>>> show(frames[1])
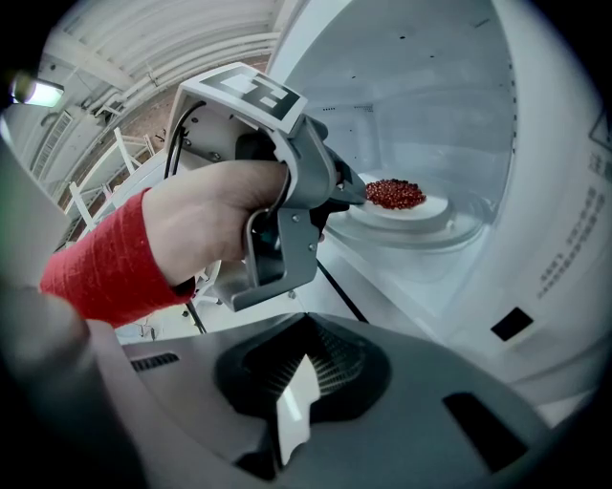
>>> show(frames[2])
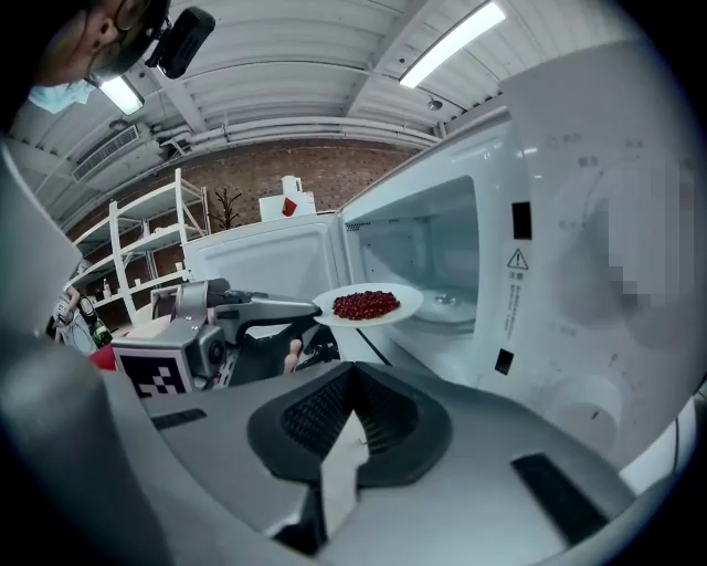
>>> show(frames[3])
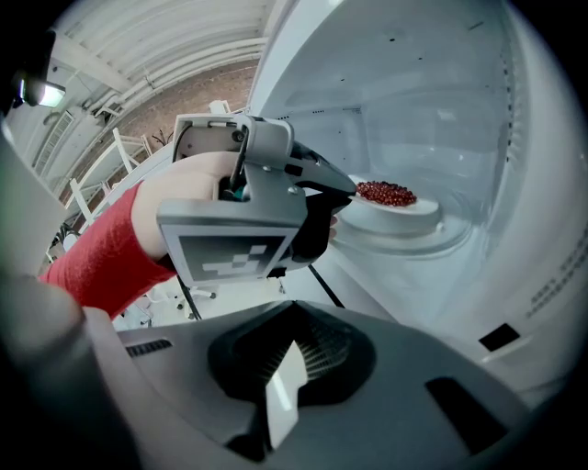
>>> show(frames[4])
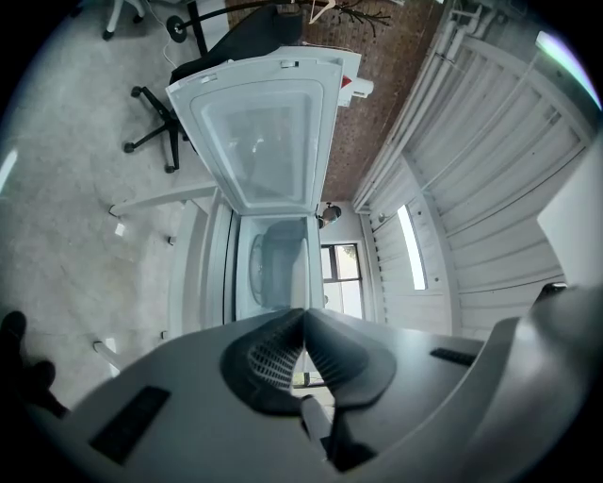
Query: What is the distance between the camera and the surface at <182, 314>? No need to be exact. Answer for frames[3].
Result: roughly 40 inches
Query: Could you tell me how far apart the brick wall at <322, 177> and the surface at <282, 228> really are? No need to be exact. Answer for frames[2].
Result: roughly 73 inches
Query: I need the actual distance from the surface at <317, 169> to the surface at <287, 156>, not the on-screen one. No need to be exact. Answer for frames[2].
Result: roughly 15 inches
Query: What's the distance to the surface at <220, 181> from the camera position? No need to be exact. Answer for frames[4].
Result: roughly 9 inches
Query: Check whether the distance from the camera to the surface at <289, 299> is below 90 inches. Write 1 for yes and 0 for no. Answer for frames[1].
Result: 1
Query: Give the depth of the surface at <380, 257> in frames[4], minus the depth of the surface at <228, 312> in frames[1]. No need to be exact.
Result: 61 inches
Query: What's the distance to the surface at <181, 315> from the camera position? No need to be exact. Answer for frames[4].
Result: roughly 12 inches
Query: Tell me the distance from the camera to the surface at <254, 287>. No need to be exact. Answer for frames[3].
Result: roughly 41 inches
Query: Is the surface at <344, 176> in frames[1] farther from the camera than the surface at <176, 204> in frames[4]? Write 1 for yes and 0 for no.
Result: 0
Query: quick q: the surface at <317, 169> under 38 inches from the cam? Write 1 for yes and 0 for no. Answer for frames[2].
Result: 0
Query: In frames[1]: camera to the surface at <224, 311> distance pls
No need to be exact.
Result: roughly 41 inches
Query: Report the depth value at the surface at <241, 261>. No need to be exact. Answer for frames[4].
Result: roughly 13 inches
